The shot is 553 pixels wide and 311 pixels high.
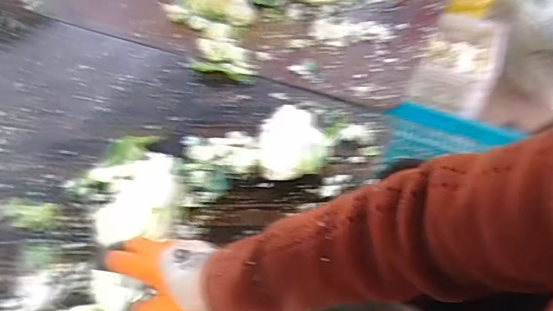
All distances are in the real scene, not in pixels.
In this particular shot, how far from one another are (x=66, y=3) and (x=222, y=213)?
876 mm

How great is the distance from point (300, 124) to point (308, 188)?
0.111 metres

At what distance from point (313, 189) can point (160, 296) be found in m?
0.304

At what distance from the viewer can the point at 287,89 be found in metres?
0.880

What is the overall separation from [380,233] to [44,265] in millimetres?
472

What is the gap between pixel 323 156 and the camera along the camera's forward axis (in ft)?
2.270

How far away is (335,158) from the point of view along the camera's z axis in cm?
73.5

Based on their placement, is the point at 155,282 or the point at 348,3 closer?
the point at 155,282

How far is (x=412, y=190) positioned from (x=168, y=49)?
2.596 ft

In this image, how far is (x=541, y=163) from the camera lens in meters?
0.252

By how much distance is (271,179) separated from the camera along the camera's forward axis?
26.67 inches

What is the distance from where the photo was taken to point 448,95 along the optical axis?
110.9 cm

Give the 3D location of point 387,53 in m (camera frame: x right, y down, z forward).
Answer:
(0.258, -0.238, 0.971)

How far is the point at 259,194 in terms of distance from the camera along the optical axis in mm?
686

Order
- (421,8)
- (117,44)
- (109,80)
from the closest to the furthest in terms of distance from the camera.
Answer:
1. (109,80)
2. (117,44)
3. (421,8)

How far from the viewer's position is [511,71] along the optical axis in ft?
4.381

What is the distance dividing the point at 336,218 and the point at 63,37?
959mm

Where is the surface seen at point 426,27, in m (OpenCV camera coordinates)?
(0.376, -0.320, 1.038)

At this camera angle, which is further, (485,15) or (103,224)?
(485,15)

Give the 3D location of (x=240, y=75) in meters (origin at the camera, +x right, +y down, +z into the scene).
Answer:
(-0.077, -0.175, 0.923)

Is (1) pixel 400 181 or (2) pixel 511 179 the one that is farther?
(1) pixel 400 181

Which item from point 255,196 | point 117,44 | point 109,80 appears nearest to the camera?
point 255,196

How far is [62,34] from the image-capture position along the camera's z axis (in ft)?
3.551
